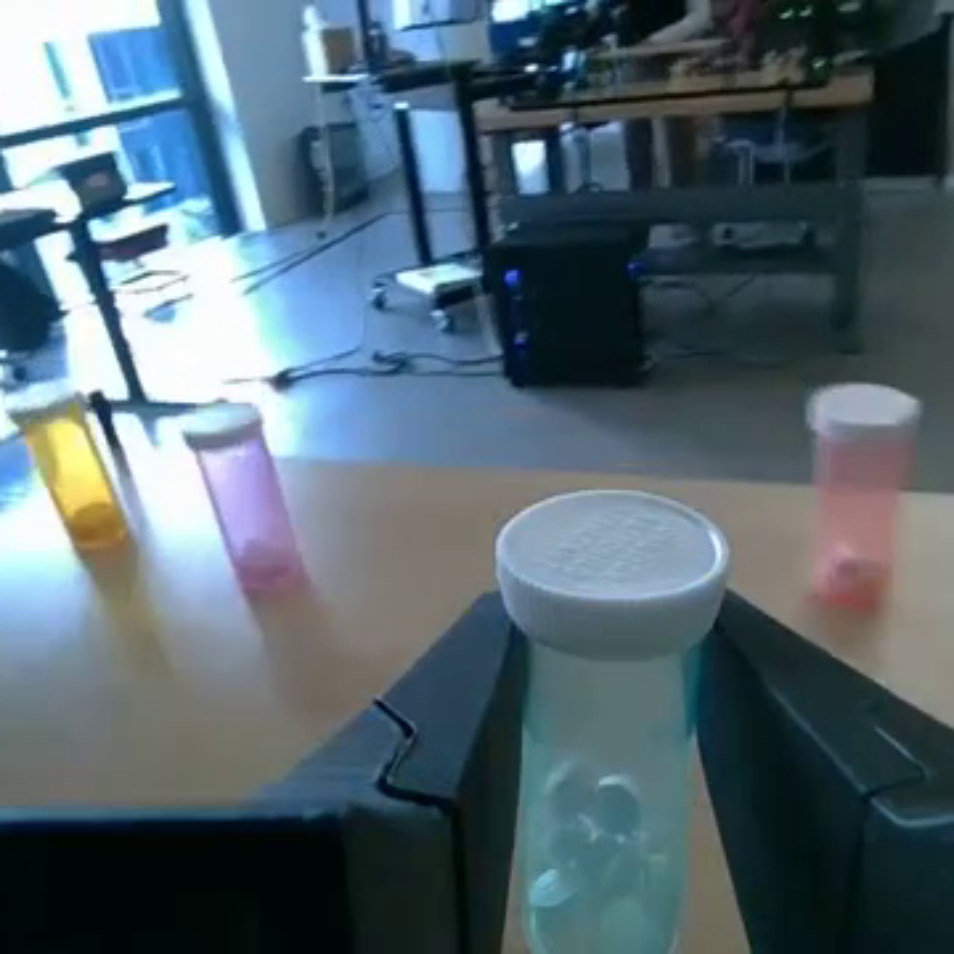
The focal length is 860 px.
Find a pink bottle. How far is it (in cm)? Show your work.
Location: (865, 414)
Endpoints: (831, 601), (869, 384)
Size in pixels = √((869 − 831)² + (601 − 384)²) = 220 px
Physical size ≈ 6.4 cm
Distance from the camera = focal length × physical size ÷ size in pixels = 860 × 6.4 ÷ 220 = 25.0 cm
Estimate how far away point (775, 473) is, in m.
2.318
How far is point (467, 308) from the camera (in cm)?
380.0
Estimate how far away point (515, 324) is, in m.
2.974
